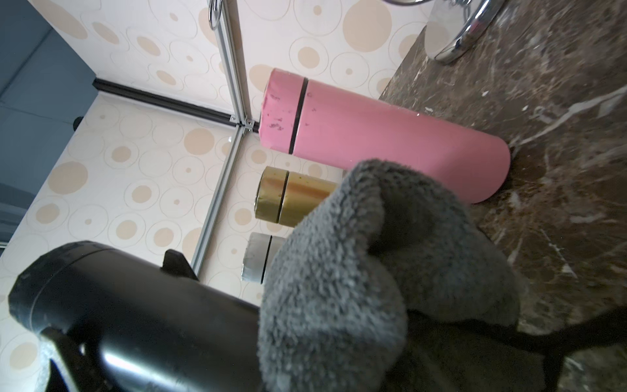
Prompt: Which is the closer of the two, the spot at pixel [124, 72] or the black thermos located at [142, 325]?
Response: The black thermos located at [142, 325] is closest.

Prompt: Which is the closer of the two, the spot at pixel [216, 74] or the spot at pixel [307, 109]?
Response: The spot at pixel [307, 109] is closest.

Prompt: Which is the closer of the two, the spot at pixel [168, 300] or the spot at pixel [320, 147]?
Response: The spot at pixel [168, 300] is closest.

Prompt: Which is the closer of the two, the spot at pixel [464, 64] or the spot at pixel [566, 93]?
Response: The spot at pixel [566, 93] is closest.

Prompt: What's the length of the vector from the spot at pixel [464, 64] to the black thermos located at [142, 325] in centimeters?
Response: approx 40.2 centimetres

